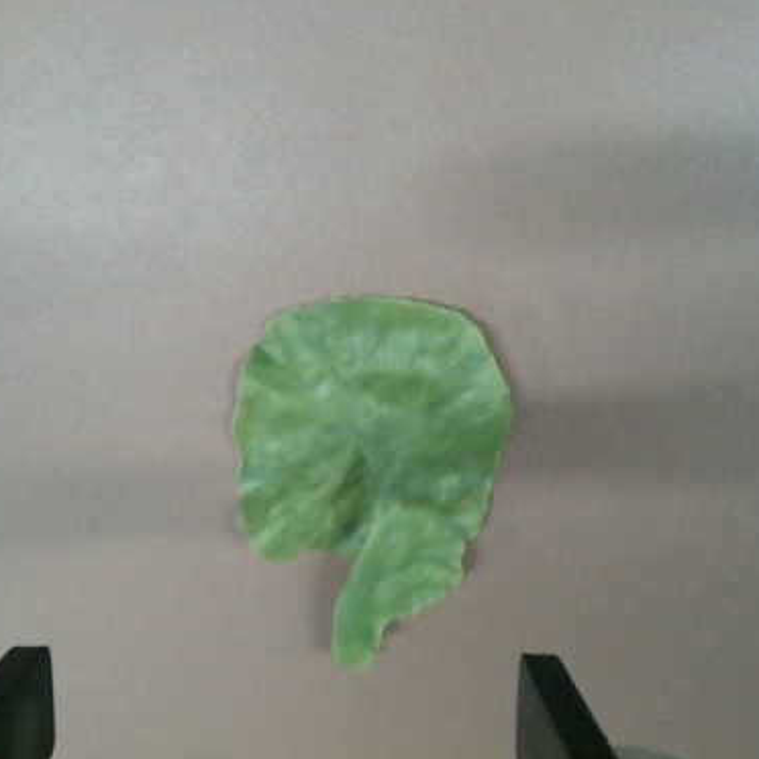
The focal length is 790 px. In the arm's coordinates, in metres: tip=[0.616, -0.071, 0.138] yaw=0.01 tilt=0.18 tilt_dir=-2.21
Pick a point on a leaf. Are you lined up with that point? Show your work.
Leaf: at (374, 411)
Going straight down, the gripper lands at: (350, 473)
Error right in the picture ≈ 0.009 m
Error up in the picture ≈ 0.025 m
Picture right, in the arm's axes = (cos(yaw), sin(yaw)) = (cos(0.01), sin(0.01)) = (1.000, 0.010)
Picture up, in the arm's axes = (-sin(yaw), cos(yaw)) = (-0.010, 1.000)
Move = error right × picture right + error up × picture up = 0.009 × (1.000, 0.010) + 0.025 × (-0.010, 1.000) = (0.009, 0.025) m
Target = tip + move = (0.616, -0.071) + (0.009, 0.025) = (0.625, -0.046) m
Length of the move = √(0.009² + 0.025²) = 0.027 m
Lined up (within 0.02 m)? 0.027 ≥ 0.02, so no
